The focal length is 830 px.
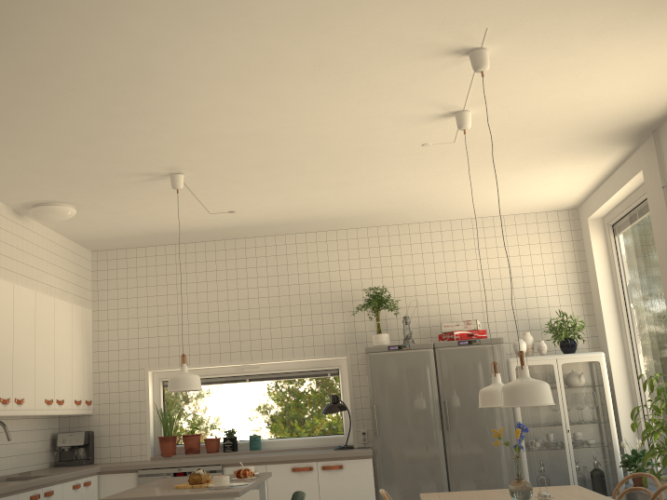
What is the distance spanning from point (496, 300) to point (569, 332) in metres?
0.73

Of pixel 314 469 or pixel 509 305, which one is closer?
pixel 314 469

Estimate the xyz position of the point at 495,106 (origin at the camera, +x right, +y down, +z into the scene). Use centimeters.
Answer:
(93, -83, 480)

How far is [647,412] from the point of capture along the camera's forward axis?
689 centimetres

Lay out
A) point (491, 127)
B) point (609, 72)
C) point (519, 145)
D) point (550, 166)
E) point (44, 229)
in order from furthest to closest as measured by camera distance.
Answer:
point (44, 229)
point (550, 166)
point (519, 145)
point (491, 127)
point (609, 72)

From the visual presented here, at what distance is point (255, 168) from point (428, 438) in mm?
2762

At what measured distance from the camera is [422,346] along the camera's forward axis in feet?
23.0

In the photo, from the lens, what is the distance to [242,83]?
4.14 m

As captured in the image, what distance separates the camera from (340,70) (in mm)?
4087

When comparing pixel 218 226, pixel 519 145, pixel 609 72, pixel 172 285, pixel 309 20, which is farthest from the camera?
pixel 172 285

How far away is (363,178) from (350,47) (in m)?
2.29

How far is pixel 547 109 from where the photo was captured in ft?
16.2

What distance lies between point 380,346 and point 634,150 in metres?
2.54

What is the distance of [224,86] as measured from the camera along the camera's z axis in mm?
4151

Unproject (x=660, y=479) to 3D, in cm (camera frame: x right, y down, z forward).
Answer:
(219, 153, 580)

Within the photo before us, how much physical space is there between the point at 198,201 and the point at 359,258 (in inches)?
75.4

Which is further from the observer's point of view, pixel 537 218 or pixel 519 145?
pixel 537 218

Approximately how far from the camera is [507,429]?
22.5ft

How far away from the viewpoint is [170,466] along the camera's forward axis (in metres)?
6.86

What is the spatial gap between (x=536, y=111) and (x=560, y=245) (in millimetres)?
2914

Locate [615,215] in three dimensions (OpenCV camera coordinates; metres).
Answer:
(2.35, -0.29, 7.07)

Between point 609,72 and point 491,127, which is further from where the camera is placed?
point 491,127

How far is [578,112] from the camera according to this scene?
198 inches
